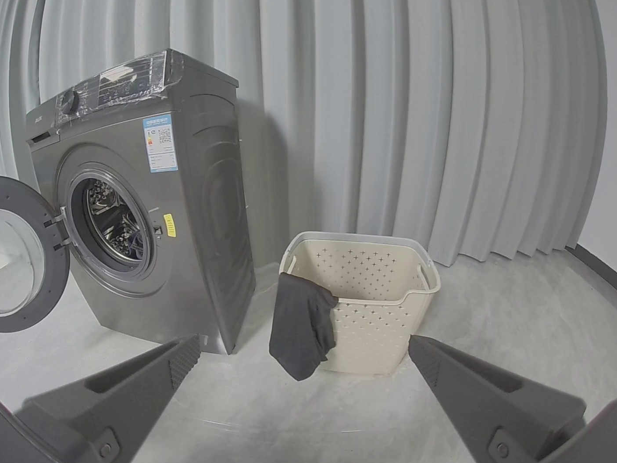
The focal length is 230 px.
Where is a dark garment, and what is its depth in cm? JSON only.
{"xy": [303, 329], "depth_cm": 46.9}
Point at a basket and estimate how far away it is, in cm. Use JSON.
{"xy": [384, 280], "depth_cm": 72.2}
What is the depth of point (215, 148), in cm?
56.2
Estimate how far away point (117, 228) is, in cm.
71.7
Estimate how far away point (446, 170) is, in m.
0.94
